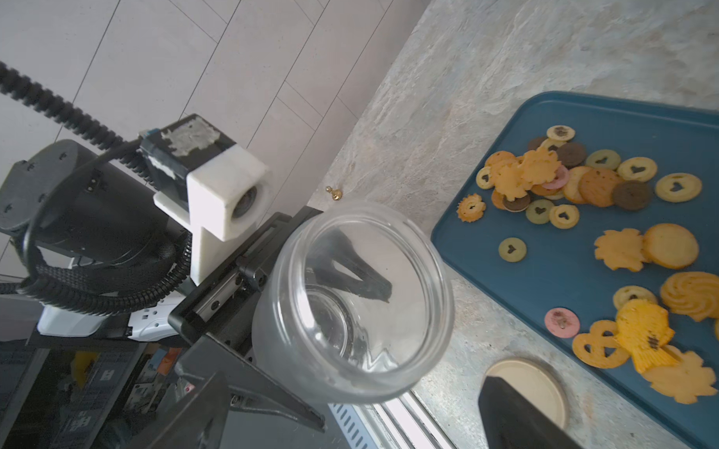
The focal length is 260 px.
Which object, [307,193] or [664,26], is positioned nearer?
[664,26]

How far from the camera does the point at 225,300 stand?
0.169m

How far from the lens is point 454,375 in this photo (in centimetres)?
35.2

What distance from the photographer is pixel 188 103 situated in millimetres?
522

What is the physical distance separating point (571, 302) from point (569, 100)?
10.13 inches

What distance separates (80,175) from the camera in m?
0.143

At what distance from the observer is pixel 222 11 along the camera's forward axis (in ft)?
1.628

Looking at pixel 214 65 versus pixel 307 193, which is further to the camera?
pixel 307 193

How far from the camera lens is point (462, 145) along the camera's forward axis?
460mm

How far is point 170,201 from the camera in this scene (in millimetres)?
131

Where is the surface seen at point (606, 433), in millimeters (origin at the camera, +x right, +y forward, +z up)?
(245, 256, -193)

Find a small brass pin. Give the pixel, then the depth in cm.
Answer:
[334, 192], 61.6 cm

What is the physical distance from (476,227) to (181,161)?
38.1 cm

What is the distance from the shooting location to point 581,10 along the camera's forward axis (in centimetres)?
41.3

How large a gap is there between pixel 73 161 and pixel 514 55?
56.8cm

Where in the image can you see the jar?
(355,302)

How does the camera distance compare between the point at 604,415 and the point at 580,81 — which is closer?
the point at 604,415

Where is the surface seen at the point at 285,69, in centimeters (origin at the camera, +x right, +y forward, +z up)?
(-16.6, 59.3, 31.7)

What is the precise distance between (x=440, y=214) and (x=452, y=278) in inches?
3.97
